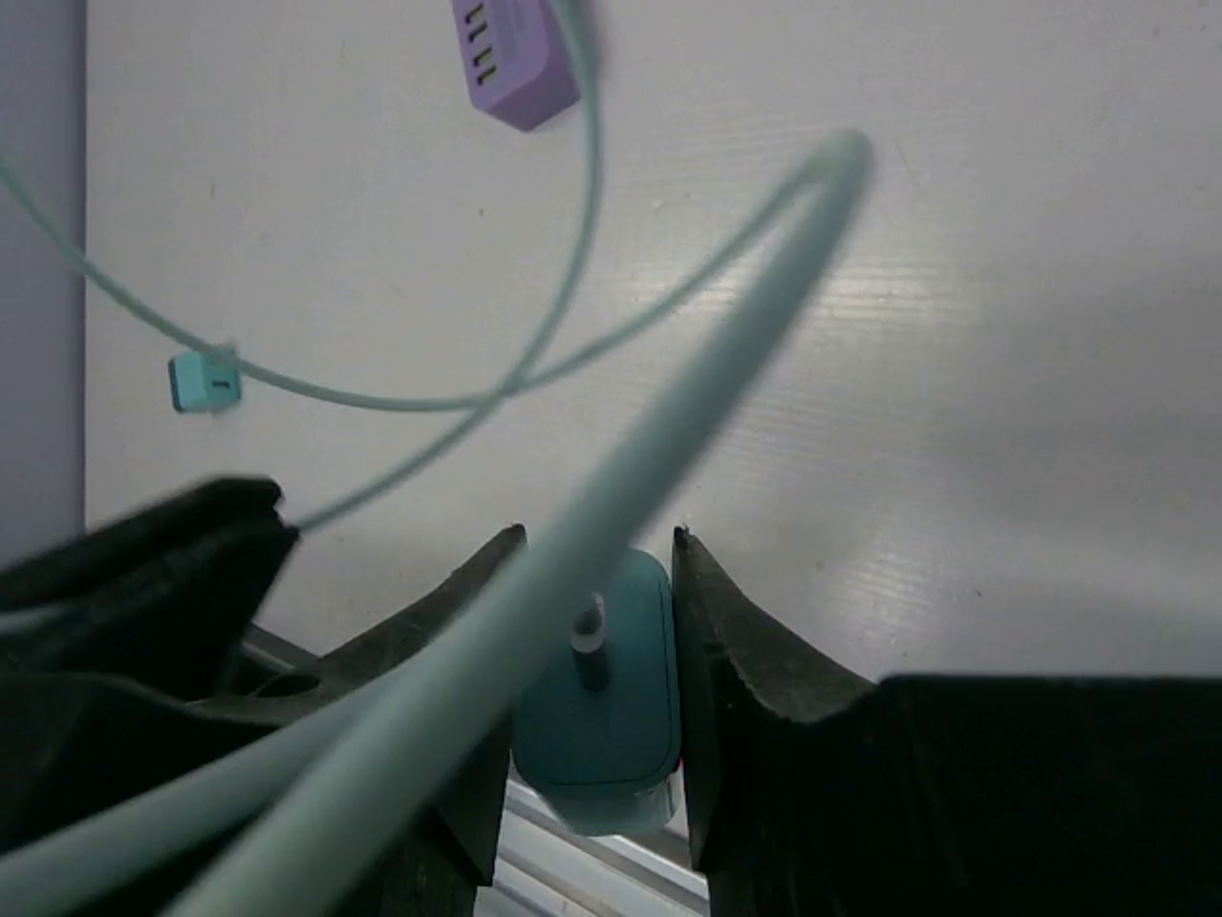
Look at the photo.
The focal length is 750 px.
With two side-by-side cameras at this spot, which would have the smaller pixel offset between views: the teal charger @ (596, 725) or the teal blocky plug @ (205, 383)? the teal blocky plug
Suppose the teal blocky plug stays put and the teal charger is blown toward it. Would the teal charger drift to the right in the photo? no
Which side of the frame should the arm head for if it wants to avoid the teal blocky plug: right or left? right
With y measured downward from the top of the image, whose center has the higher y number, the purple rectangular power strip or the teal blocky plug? the teal blocky plug
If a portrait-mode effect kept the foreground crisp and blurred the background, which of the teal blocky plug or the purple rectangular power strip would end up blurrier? the teal blocky plug
